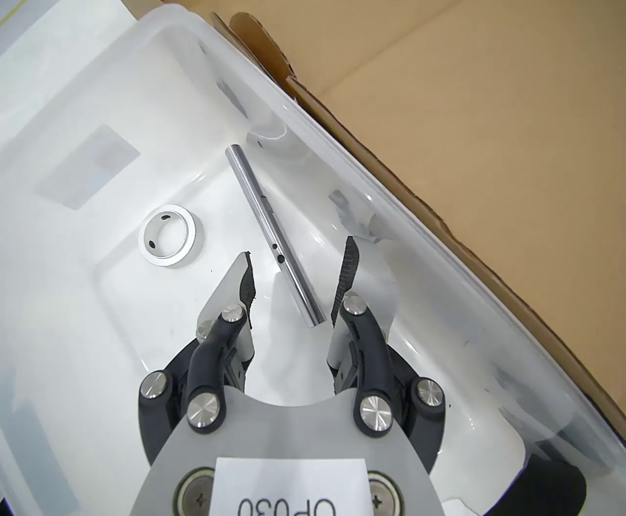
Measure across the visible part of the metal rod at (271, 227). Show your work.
Actual size ≈ 15.6 cm
Edges: (232, 145), (317, 324)
Size in the image = √((317 − 232)² + (324 − 145)²) = 198 px
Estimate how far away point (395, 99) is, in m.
0.131
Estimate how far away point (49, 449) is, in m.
0.188
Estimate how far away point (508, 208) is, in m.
0.109
